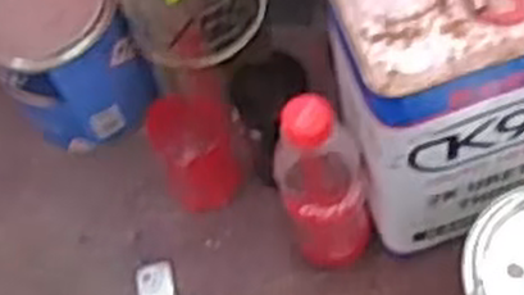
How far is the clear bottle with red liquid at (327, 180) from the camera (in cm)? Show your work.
Opposite edges: (297, 95), (346, 265)
Real size ≈ 11.8 cm
Apparent size = √((346 − 297)² + (265 − 95)²) = 177 px
Focal length ≈ 1030 px
Distance = focal length × real size ÷ apparent size = 1030 × 11.8 ÷ 177 = 68.7 cm
